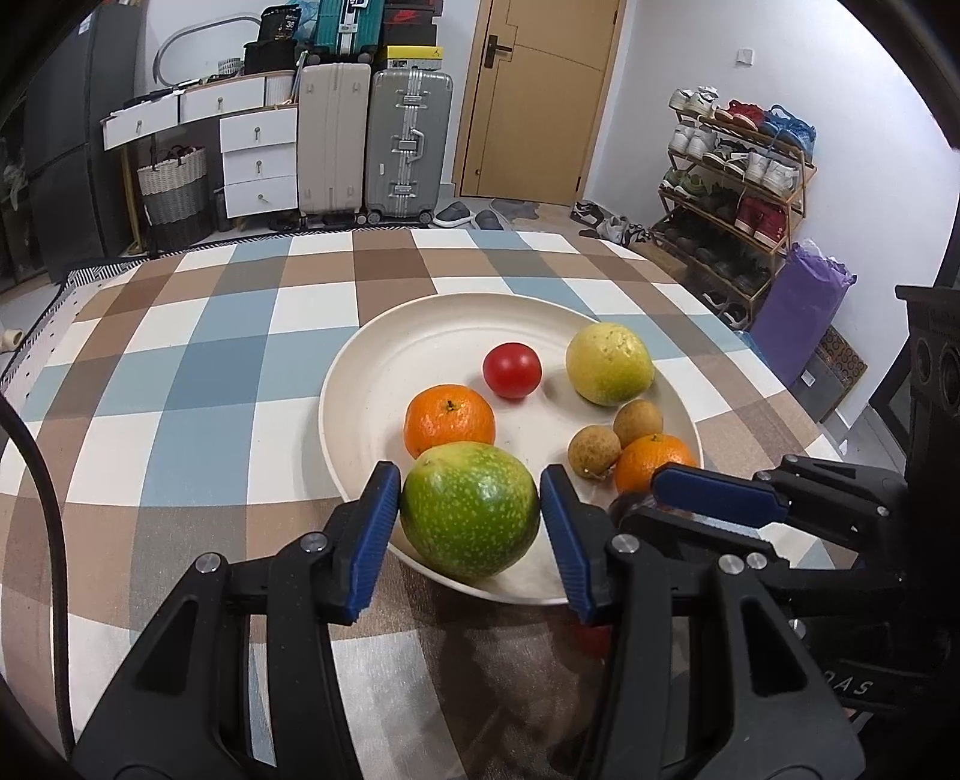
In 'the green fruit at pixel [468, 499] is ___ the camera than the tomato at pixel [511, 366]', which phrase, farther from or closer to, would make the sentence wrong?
farther from
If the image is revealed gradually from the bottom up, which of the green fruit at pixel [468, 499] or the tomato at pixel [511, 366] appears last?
the tomato
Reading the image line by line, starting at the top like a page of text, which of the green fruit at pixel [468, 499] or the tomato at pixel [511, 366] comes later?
the green fruit
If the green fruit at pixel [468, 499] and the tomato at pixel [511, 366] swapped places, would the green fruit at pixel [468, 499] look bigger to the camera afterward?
no
